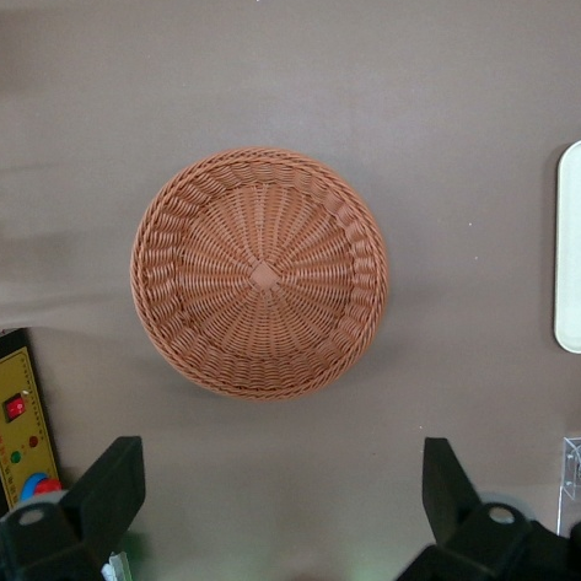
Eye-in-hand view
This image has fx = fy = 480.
[INFO] approach-axis distance from the fingertips to the basket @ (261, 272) (metres): 0.432
[INFO] the basket side-to-side offset from the jaws (metres; count right as positive): -0.061
[INFO] in-hand camera vertical offset from the gripper's centerline to the basket (metres; positive means down): -0.006
